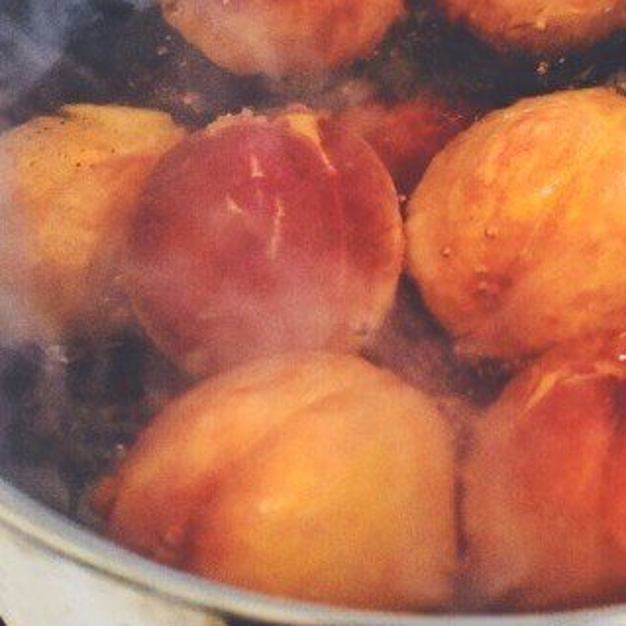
| the red blushed peach near (297, 485) distance from viewpoint (inches) | 14.7 |
| straight-line distance the red blushed peach near (297, 485) to the spot at (544, 524) (inches) | 2.0 |
| the spot at (16, 409) camera distance (inches) | 16.6 |
| greater camera distance (the spot at (397, 71), the spot at (562, 220)) | spot at (397, 71) |
| direct distance the spot at (16, 409)–the spot at (397, 71) (inches) | 5.2 |
| camera range to the spot at (544, 524) (inches) | 14.9 |
